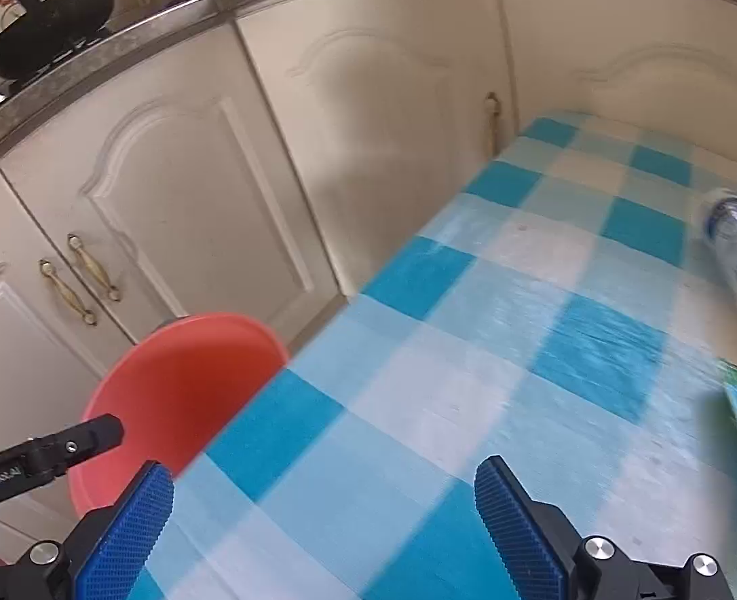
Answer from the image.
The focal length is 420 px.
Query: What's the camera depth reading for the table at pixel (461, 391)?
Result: About 16.9 centimeters
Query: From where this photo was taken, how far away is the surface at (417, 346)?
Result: About 19.2 centimeters
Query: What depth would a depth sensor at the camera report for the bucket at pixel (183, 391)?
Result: About 40.0 centimeters
